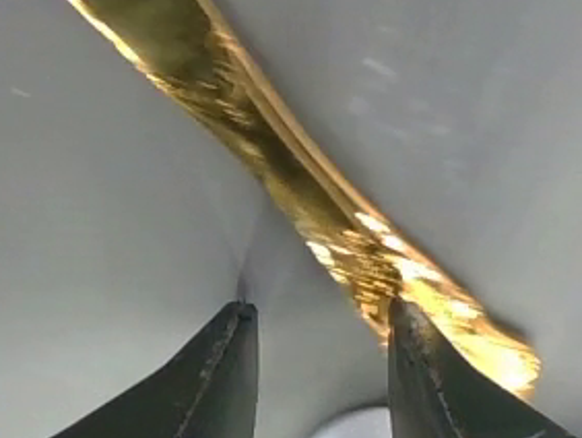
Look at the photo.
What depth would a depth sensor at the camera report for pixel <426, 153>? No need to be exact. 14 cm
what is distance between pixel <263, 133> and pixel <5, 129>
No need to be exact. 4 cm
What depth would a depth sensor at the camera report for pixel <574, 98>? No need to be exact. 14 cm
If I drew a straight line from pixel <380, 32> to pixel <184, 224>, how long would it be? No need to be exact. 5 cm
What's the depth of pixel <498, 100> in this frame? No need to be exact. 14 cm
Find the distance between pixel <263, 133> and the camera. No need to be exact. 13 cm
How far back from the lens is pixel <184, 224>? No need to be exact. 14 cm
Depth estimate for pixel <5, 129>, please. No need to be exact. 13 cm
